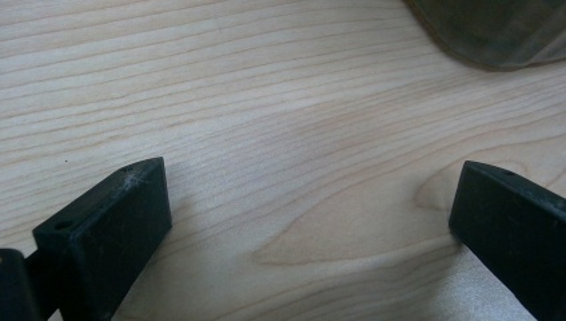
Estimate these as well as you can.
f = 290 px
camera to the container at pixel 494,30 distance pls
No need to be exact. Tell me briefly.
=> Looks like 0.11 meters.
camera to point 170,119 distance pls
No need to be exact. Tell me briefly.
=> Looks like 0.11 meters.
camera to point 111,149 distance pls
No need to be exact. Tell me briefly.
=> Looks like 0.11 meters.
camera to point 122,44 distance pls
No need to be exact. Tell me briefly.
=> Looks like 0.13 meters.
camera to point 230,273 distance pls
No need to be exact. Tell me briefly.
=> Looks like 0.09 meters.
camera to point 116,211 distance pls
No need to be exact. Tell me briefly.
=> Looks like 0.06 meters.
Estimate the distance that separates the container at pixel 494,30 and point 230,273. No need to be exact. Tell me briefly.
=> The distance is about 0.13 meters.
